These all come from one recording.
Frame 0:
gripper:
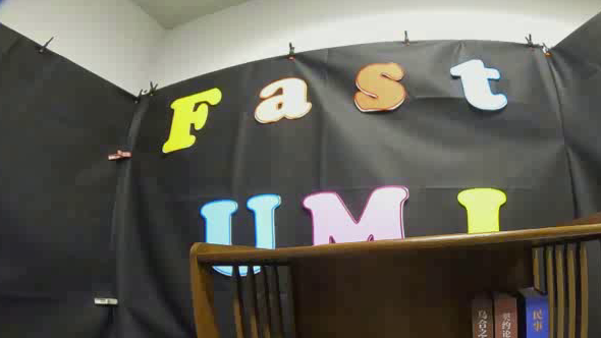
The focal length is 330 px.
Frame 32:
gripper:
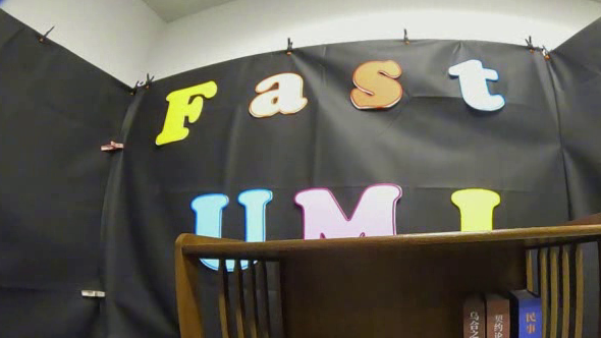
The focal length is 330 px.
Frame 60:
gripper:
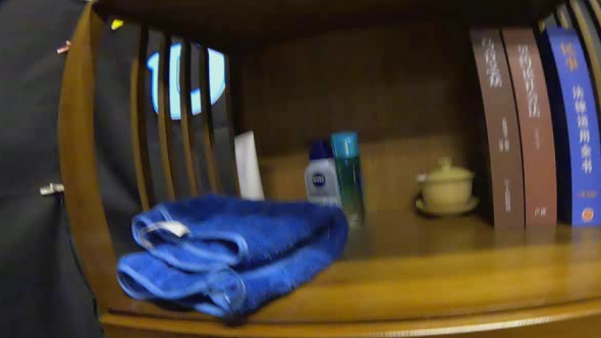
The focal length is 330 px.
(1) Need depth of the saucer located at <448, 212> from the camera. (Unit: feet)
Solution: 1.3 ft
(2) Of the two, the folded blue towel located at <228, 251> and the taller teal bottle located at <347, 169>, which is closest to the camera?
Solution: the folded blue towel
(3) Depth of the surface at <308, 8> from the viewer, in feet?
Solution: 1.4 ft
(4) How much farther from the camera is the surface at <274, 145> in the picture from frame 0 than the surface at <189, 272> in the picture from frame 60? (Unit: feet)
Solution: 3.3 ft
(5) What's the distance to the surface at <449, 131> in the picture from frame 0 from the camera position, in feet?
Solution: 3.5 ft
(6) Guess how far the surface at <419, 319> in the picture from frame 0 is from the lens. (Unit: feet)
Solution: 1.9 ft
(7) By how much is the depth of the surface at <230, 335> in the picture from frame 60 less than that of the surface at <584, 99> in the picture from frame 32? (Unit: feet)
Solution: 2.3 ft
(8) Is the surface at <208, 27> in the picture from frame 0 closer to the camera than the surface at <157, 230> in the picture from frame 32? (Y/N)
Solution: N
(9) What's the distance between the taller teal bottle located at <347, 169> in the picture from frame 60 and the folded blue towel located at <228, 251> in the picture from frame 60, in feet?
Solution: 0.8 ft
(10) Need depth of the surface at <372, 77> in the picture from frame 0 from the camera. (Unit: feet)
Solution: 4.1 ft
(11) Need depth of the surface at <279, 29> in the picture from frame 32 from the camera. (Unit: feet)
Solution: 5.2 ft
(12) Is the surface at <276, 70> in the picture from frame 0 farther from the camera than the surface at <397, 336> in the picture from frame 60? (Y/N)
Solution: Y
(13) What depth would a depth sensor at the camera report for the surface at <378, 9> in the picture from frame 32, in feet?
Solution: 4.9 ft
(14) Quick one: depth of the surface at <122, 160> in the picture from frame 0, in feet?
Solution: 4.7 ft
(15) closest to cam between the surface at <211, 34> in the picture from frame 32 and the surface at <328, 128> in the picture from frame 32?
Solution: the surface at <328, 128> in the picture from frame 32
